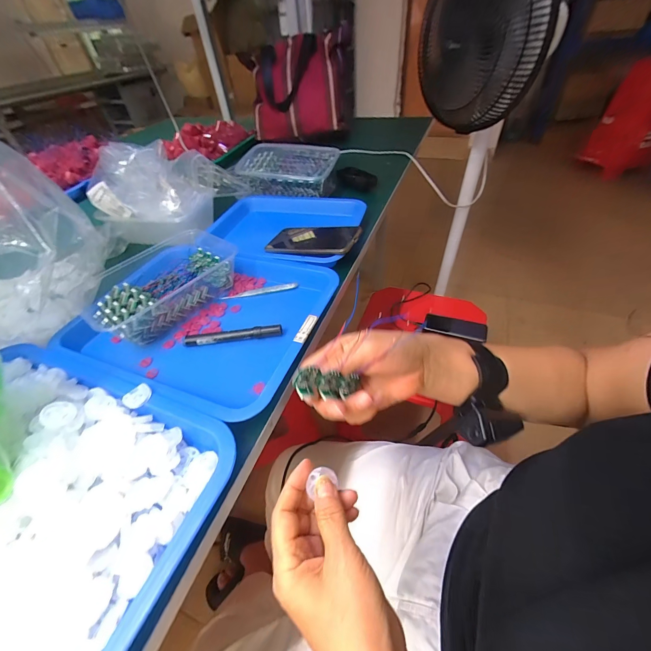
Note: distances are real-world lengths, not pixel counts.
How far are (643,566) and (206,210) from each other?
2.293 ft

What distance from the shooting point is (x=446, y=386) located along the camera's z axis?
30.5cm

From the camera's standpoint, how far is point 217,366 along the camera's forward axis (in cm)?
40.8

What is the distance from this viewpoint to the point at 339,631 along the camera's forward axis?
180 millimetres

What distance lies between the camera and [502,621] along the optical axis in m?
0.22

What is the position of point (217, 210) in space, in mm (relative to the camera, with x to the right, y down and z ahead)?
(-251, -267, 715)

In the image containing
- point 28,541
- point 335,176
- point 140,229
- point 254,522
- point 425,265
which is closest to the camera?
point 28,541

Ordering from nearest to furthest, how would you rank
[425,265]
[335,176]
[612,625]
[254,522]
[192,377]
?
[612,625] → [192,377] → [335,176] → [254,522] → [425,265]

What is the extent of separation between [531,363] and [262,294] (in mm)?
360

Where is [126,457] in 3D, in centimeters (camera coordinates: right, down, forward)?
(-18.2, 12.1, 28.2)

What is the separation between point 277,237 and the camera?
0.58 metres

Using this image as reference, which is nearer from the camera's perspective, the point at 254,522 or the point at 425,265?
the point at 254,522

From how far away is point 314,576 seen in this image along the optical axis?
0.20 m

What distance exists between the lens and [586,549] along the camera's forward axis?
19.9 cm

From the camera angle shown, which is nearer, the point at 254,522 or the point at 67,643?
the point at 67,643

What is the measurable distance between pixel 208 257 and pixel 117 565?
0.40 metres

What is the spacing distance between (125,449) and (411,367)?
0.908 feet

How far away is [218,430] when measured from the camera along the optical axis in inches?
11.58

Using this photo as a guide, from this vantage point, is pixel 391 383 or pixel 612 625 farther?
pixel 391 383

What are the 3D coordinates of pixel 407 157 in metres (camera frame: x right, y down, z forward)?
(0.218, -0.446, 0.816)

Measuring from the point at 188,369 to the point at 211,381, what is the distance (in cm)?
3.5

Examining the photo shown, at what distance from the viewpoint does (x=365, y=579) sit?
0.19m

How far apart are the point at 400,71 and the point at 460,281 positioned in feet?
4.01
